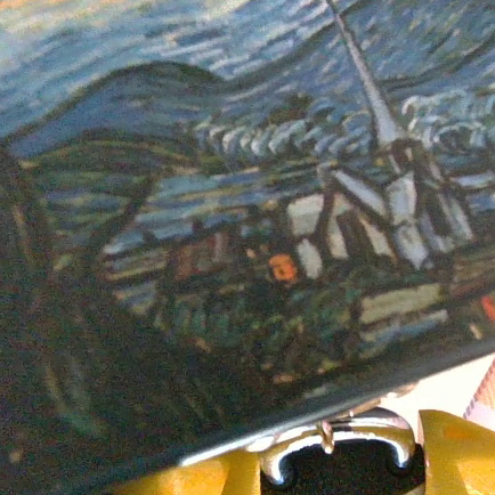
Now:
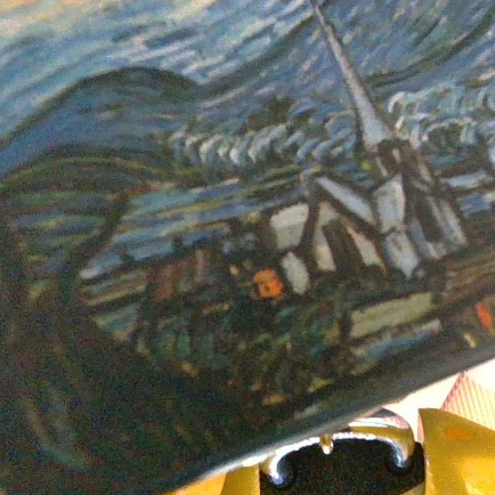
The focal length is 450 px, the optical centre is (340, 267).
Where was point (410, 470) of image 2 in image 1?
on the gripper
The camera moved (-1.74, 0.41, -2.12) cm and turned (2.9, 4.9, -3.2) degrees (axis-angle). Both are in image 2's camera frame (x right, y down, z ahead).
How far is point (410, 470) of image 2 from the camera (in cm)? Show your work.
Same point in image 1: it moves with the camera, so can't triangulate
Depth ≈ 7.0 cm
